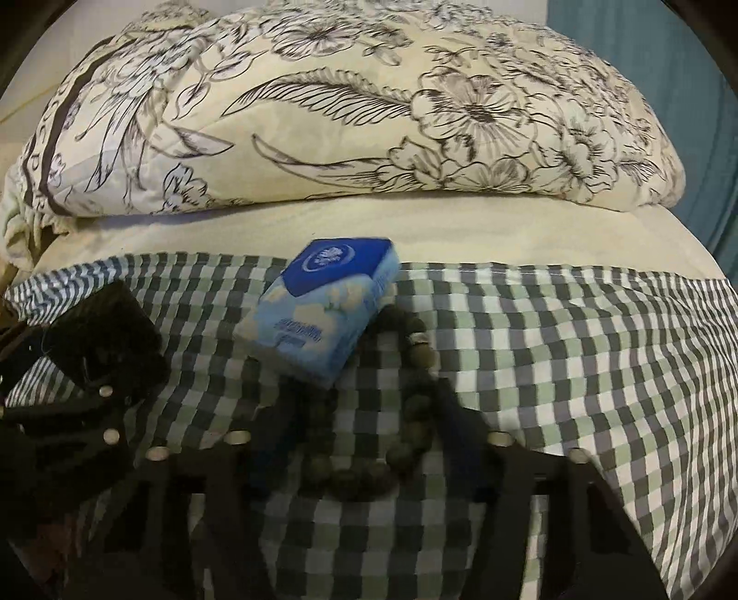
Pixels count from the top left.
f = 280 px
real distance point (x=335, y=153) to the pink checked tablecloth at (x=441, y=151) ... Can't see any pink checked tablecloth.
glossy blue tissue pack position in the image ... (x=323, y=309)
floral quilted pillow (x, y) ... (x=346, y=116)
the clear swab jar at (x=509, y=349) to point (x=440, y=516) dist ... Not in this picture.
